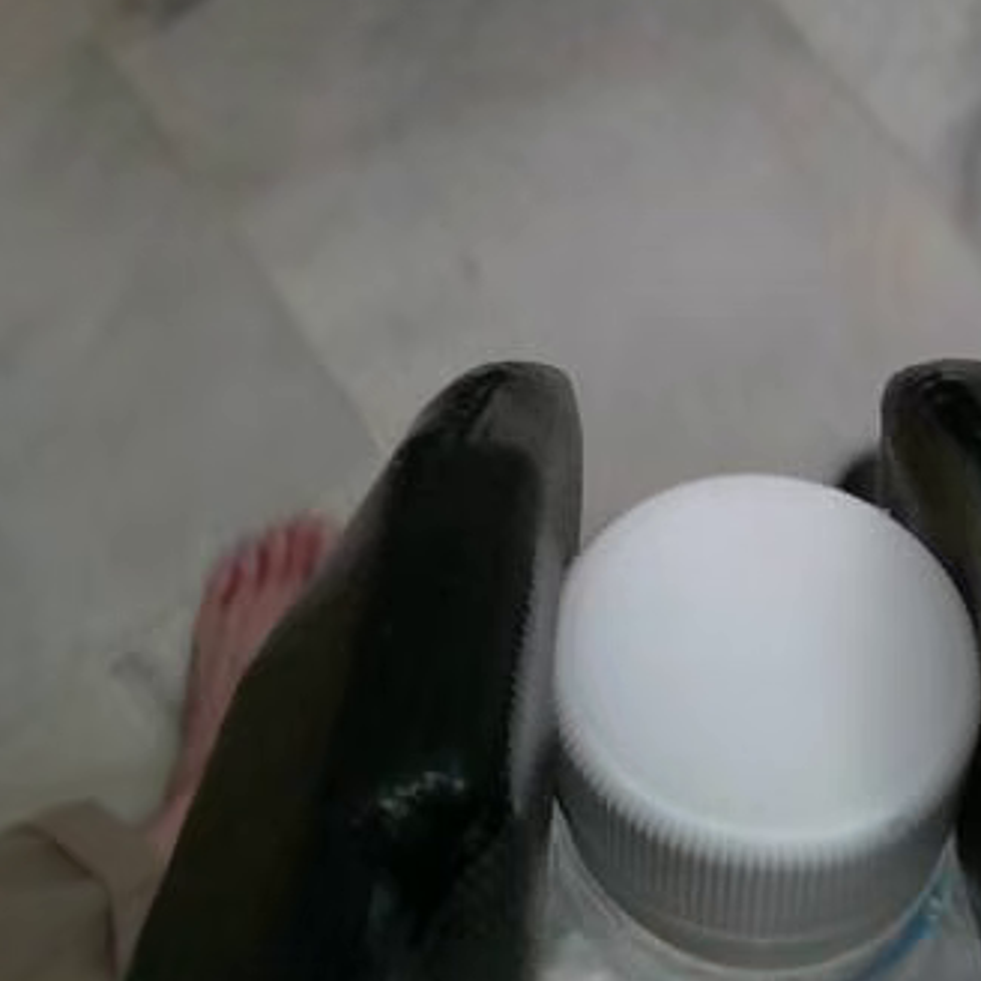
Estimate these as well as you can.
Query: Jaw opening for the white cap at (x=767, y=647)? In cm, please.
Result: 2.5 centimetres
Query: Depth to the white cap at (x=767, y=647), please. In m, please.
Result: 0.076 metres
